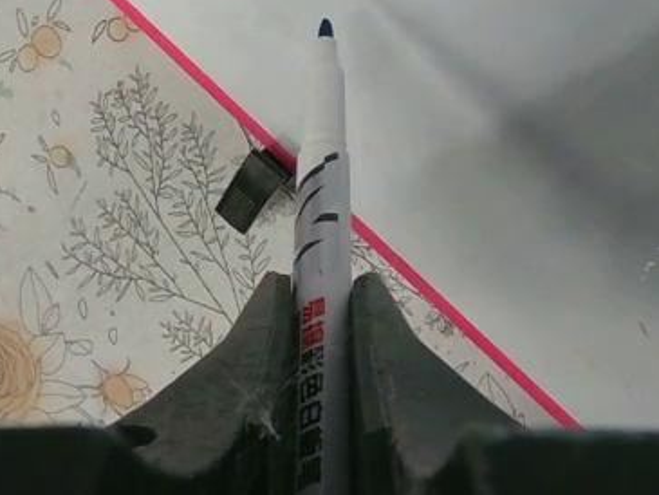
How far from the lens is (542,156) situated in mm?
171

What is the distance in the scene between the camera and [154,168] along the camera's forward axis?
282 mm

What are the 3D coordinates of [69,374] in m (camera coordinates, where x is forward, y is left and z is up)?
(0.297, 0.098, -0.047)

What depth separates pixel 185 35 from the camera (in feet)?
0.786

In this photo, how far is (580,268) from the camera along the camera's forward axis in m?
0.187

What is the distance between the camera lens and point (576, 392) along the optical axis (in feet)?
0.740

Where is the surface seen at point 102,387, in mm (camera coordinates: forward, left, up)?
(294, 85, -52)

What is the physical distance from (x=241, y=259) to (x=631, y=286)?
14.1cm

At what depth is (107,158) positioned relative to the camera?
11.23 inches

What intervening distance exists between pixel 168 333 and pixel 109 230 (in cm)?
4.4

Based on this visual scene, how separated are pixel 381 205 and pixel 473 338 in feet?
0.171

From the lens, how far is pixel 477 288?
0.224 meters

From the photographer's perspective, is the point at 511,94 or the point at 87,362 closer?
the point at 511,94

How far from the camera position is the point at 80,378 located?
0.296 m

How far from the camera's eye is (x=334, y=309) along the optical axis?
127 mm

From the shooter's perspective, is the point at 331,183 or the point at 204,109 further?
the point at 204,109

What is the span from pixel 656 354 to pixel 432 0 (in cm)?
10.1

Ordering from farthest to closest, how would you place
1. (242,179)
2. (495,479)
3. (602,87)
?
(242,179) > (602,87) > (495,479)

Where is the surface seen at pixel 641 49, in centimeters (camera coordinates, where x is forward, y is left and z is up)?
(13.7, -5.6, 3.5)

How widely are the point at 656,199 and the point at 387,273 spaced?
120 mm

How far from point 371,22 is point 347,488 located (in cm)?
11.4

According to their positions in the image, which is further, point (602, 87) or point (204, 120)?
point (204, 120)

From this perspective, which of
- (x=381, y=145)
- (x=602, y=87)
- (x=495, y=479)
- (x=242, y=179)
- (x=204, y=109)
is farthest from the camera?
(x=204, y=109)
